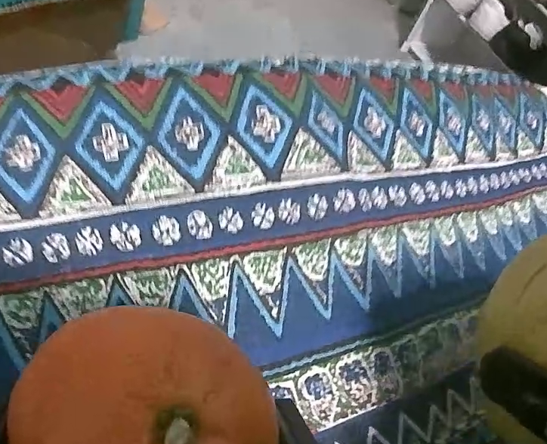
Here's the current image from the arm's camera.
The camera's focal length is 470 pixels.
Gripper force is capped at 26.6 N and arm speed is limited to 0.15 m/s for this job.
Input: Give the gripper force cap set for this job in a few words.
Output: 26.6 N
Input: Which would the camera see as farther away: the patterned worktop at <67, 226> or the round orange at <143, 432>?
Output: the patterned worktop
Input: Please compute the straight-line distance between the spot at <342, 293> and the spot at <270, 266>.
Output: approx. 1.4 inches
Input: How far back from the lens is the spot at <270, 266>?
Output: approx. 7.6 inches
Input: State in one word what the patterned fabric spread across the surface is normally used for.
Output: Covering
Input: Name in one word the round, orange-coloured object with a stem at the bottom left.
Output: Orange
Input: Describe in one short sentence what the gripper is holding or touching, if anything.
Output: A dark gripper finger appears to be against the yellowish-green round object at the right edge.
